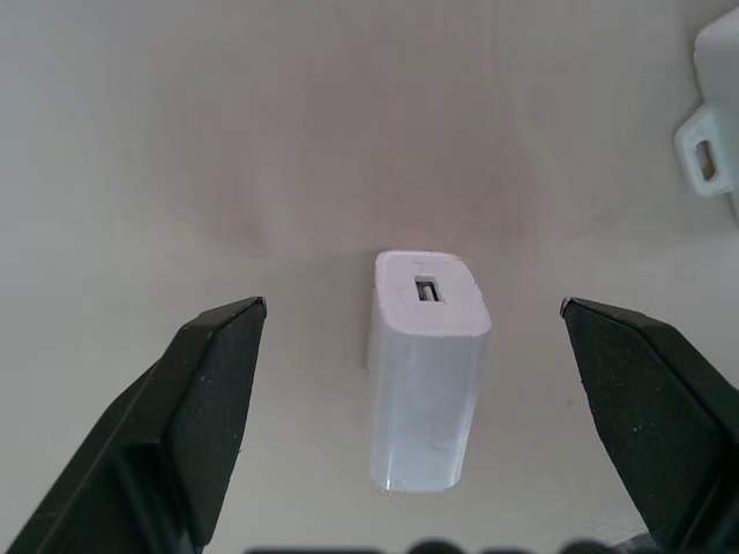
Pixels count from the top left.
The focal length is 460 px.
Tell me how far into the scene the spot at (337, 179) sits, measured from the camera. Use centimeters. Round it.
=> Roughly 11 cm from the viewpoint.
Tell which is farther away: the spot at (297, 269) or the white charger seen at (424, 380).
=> The spot at (297, 269) sits farther back.
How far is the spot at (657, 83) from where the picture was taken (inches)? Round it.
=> About 4 in from the camera.
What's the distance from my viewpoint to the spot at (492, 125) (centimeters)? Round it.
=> Maybe 10 cm.
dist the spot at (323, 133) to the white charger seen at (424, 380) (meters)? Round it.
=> Roughly 0.06 m in a straight line.
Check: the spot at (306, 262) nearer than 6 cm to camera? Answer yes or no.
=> no
